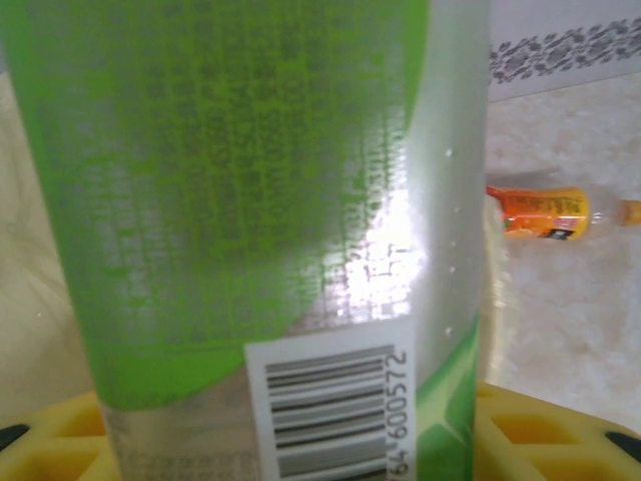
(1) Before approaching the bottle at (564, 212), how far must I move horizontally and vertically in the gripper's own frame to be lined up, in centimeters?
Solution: The alignment correction needed for the bottle at (564, 212) in the gripper's own frame is 27.1 centimeters right and 8.5 centimeters down.
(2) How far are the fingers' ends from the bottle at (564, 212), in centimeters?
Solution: The fingertips are 43.7 centimeters from the bottle at (564, 212).
